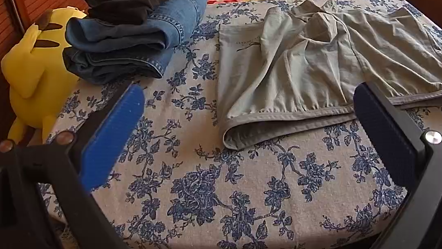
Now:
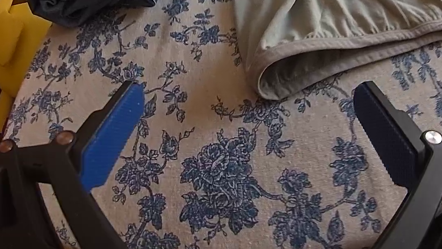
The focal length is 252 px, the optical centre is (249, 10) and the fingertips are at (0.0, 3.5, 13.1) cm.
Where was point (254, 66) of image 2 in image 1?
[221, 128]
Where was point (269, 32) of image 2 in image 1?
[235, 106]
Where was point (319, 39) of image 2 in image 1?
[267, 113]
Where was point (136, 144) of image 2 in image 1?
[144, 168]
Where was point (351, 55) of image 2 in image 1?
[292, 124]
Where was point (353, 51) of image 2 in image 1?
[293, 122]
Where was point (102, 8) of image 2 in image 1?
[122, 74]
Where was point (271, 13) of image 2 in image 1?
[240, 92]
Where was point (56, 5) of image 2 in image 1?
[87, 68]
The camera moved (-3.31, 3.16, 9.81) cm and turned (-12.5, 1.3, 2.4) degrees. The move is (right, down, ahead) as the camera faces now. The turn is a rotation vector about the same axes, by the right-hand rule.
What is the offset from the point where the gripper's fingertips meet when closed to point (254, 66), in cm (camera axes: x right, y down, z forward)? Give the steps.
Match in image 1: (221, 128)
Lens distortion: too large to triangulate
Depth by eye ≈ 15.6 cm
Right of the camera = (x − centre x) × depth ÷ focal length = (254 − 249) × 15.6 ÷ 252 = 0.3 cm
Down from the camera = (y − centre y) × depth ÷ focal length = (66 − 10) × 15.6 ÷ 252 = 3.5 cm
Offset = (right, down, depth) − fingertips = (0.3, 3.5, 15.6) − (0.0, 3.5, 13.1) = (0.3, 0.0, 2.5) cm
Would the fingertips close on that exact spot? no
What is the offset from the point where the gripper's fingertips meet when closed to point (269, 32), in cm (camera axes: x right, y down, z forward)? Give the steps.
Match in image 1: (235, 106)
Lens distortion: small
With the camera's turn undone = (235, 106) rotated by (12.5, -1.3, -2.4) degrees = (233, 48)
Disparity in x = 233 − 269 = -36 px
Pixels from centre = 233 − 249 = -16 px
Depth = (focal length × move right − pixels from centre × move ahead) ÷ disparity = (252 × (-3.31) − (-16) × 9.81) ÷ (-36) = (-834.12 − (-156.96)) ÷ (-36) = -677.16 ÷ (-36) = 18.8 cm
Right of the camera = (x − centre x) × depth ÷ focal length = (269 − 249) × 18.8 ÷ 252 = 1.5 cm
Down from the camera = (y − centre y) × depth ÷ focal length = (32 − 10) × 18.8 ÷ 252 = 1.6 cm
Offset = (right, down, depth) − fingertips = (1.5, 1.6, 18.8) − (0.0, 3.5, 13.1) = (1.5, -1.9, 5.7) cm
Would the fingertips close on that exact spot? no
